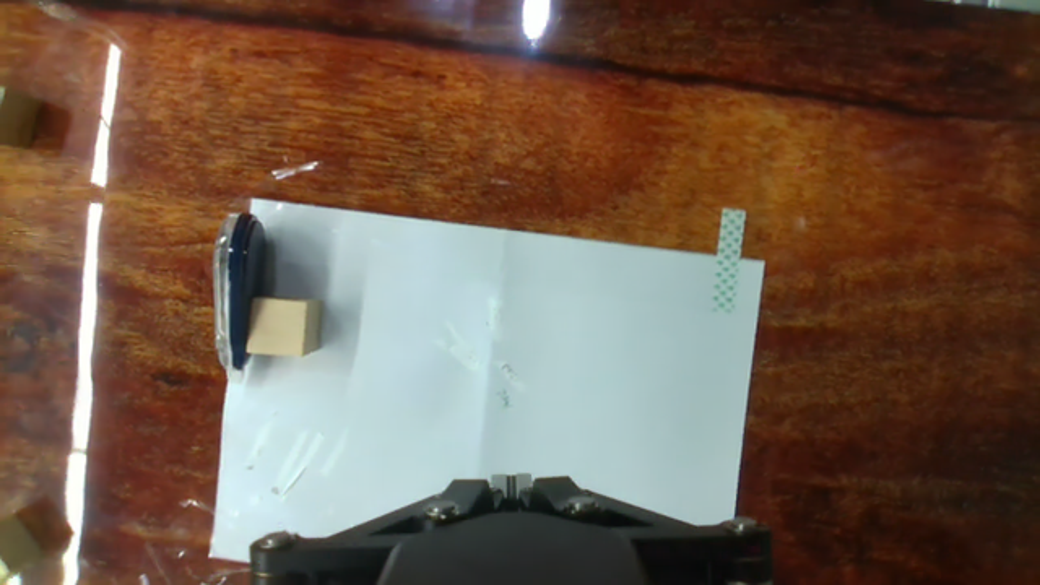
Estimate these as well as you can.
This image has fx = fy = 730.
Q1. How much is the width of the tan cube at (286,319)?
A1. The tan cube at (286,319) is approximately 1.4 inches in width.

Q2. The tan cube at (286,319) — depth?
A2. The photo places the tan cube at (286,319) at a depth of 15.6 inches.

